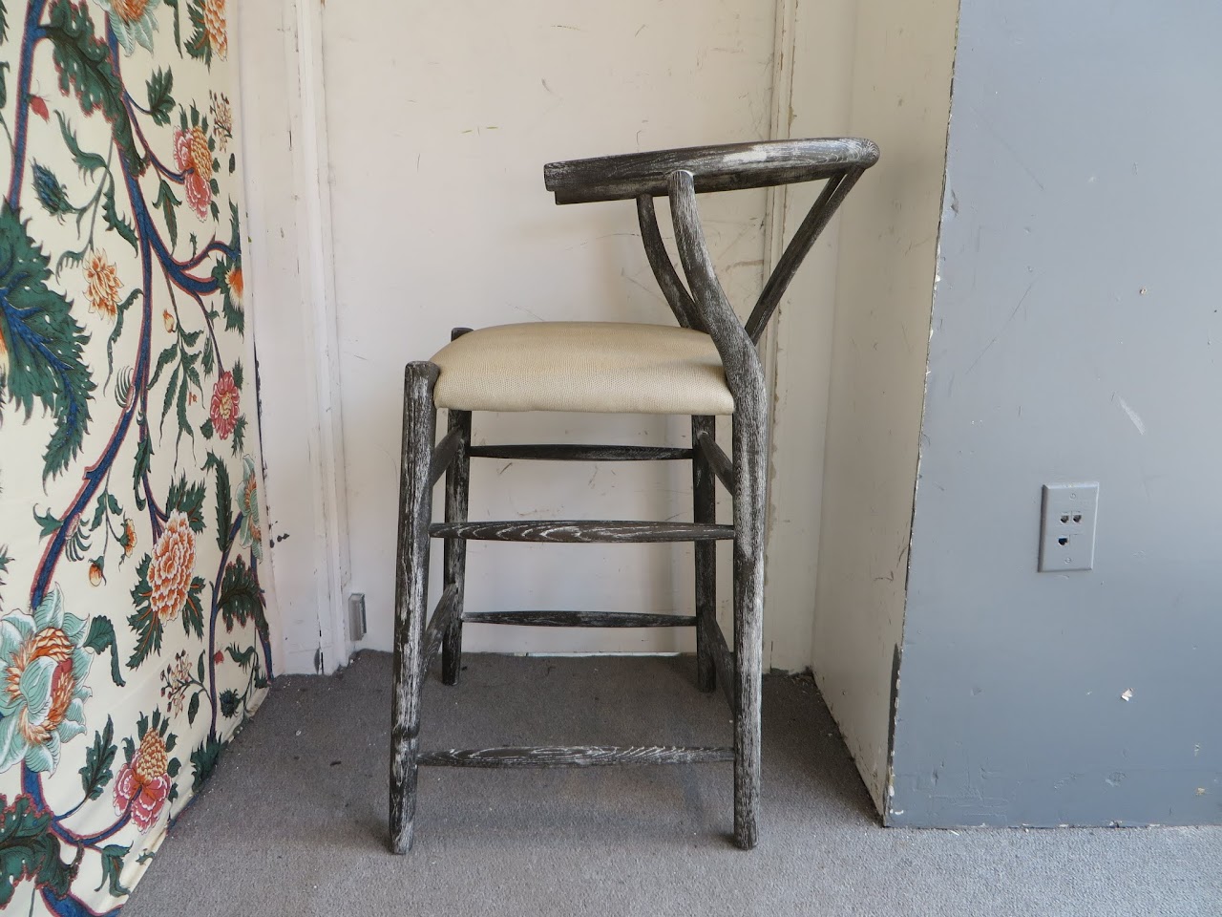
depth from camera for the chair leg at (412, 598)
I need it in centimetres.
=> 133.5 cm
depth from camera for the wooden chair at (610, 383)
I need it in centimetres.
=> 126.9 cm
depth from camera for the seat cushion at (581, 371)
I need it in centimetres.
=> 127.6 cm
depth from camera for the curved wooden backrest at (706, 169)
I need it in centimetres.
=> 121.0 cm
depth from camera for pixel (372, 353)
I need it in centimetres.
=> 181.3 cm
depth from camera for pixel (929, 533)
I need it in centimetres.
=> 137.8 cm
